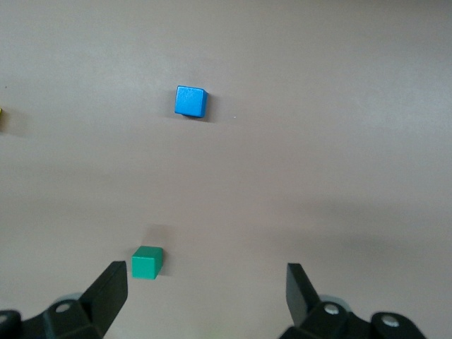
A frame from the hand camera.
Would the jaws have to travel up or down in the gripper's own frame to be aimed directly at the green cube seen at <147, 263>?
Down.
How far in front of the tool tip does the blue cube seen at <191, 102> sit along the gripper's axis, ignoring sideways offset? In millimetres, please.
350 mm.
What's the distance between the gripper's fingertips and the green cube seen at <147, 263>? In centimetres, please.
43.8 cm.
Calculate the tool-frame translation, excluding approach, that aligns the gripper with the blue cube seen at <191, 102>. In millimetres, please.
Left by 52 mm, then up by 144 mm.
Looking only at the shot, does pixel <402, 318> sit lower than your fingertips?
Yes.
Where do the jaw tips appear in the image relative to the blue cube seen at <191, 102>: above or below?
Below.
